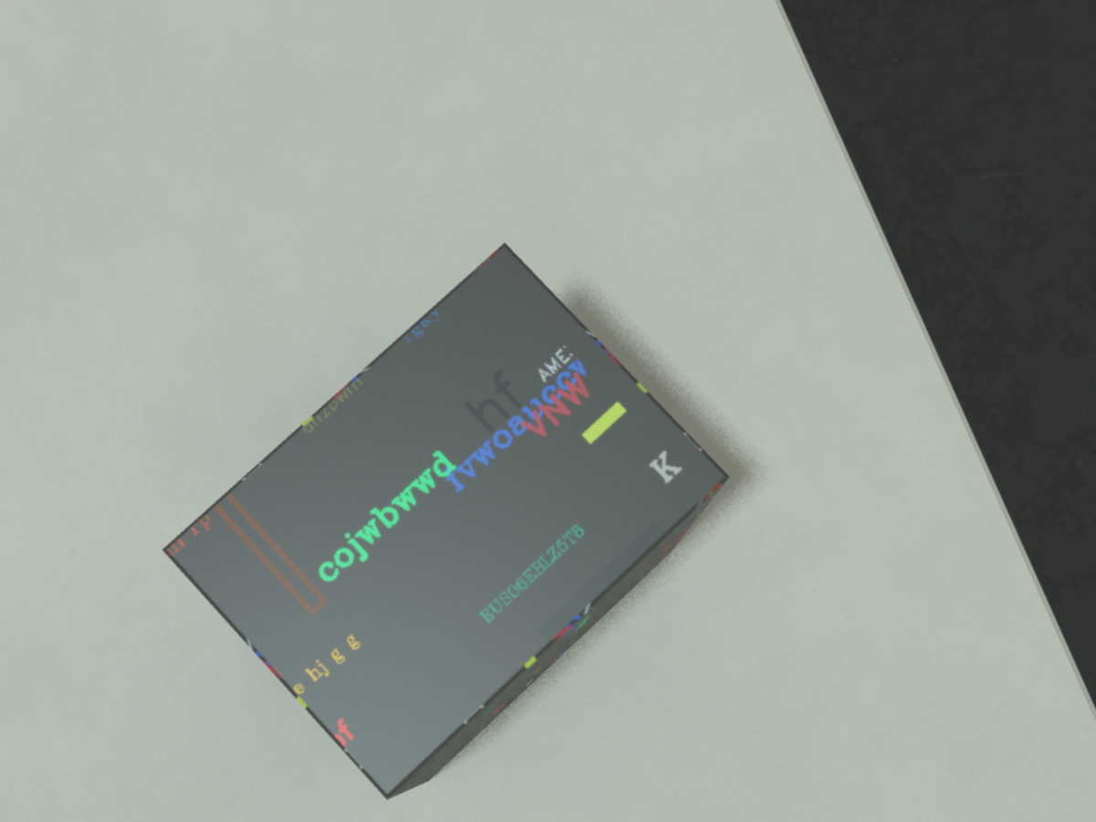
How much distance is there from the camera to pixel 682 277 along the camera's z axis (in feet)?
1.722

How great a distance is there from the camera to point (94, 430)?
1.688 ft

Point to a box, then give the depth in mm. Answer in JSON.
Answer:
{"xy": [448, 523], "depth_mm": 356}

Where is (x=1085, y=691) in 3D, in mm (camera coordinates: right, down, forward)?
(152, 79, 506)

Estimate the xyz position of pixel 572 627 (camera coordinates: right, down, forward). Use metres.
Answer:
(0.005, 0.043, 0.360)

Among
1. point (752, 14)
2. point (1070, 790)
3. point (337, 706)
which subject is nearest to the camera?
point (337, 706)

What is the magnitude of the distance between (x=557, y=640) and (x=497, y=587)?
0.017 meters

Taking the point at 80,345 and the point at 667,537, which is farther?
the point at 80,345

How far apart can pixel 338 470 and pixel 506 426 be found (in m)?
0.035

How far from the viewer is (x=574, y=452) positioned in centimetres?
35.9

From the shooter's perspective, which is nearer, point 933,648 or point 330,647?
point 330,647

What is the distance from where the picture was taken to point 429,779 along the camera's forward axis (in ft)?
1.612

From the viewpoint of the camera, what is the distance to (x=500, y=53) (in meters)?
0.537

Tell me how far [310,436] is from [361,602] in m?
0.035

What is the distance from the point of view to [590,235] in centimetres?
52.7

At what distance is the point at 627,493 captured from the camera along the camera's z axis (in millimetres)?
357

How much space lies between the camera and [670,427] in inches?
14.16

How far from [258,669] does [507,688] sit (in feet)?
0.535
